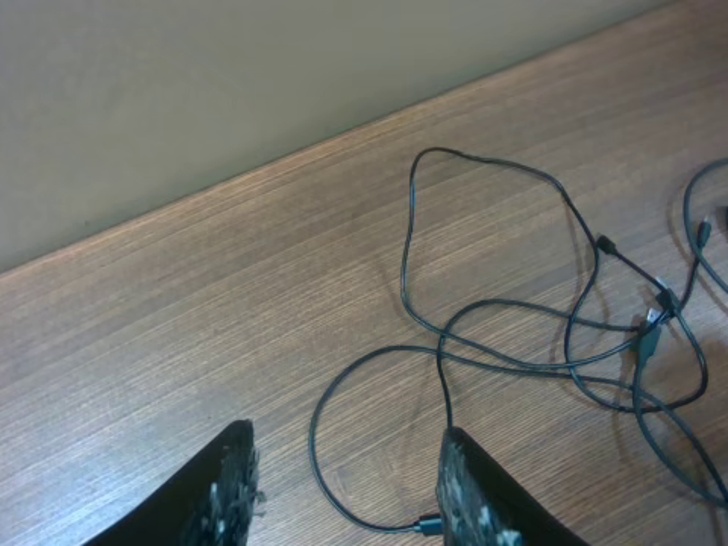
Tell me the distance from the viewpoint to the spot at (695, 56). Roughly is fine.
about 20 inches
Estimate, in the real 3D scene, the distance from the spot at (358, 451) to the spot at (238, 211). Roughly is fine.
about 9 inches
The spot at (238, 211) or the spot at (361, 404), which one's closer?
the spot at (361, 404)
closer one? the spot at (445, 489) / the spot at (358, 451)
the spot at (445, 489)
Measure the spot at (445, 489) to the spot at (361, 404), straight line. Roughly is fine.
about 11 inches
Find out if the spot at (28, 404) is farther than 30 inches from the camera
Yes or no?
no
